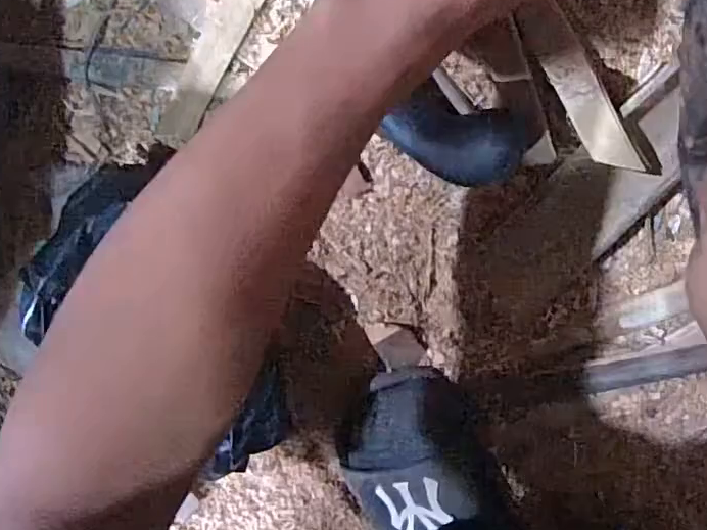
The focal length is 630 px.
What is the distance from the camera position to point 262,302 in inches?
9.04

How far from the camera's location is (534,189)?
1.214ft

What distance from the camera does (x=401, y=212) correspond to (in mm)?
405

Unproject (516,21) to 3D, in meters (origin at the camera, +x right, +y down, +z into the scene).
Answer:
(0.084, -0.133, 0.316)

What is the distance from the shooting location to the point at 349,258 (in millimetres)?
423

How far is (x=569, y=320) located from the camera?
1.340 feet

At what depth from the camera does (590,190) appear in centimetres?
36.0

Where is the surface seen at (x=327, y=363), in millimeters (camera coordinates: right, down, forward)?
(-21, 72, 463)

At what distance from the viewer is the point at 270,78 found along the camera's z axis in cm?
23.7

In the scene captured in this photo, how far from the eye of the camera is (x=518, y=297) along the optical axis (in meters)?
0.412

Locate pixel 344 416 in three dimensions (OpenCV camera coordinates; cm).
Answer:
(-1.1, 11.6, 48.1)

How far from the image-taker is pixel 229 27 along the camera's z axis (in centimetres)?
35.7
